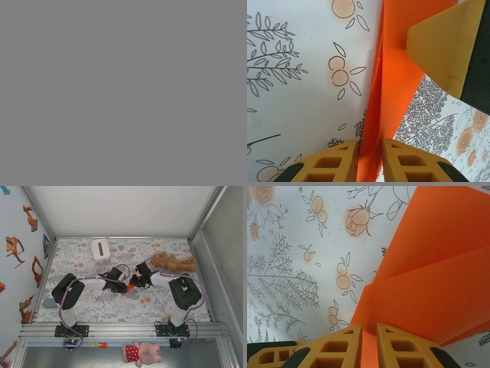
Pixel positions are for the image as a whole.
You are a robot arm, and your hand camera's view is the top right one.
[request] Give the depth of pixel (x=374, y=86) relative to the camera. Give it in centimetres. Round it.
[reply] About 9 centimetres from the camera.
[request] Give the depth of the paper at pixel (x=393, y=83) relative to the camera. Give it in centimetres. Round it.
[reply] About 10 centimetres from the camera.
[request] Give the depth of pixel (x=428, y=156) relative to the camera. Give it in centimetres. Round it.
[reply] About 7 centimetres from the camera.
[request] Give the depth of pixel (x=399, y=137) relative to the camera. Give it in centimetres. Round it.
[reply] About 11 centimetres from the camera.
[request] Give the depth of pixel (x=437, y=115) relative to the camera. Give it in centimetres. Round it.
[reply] About 13 centimetres from the camera.
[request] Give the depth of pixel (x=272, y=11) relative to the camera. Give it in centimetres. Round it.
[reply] About 6 centimetres from the camera.
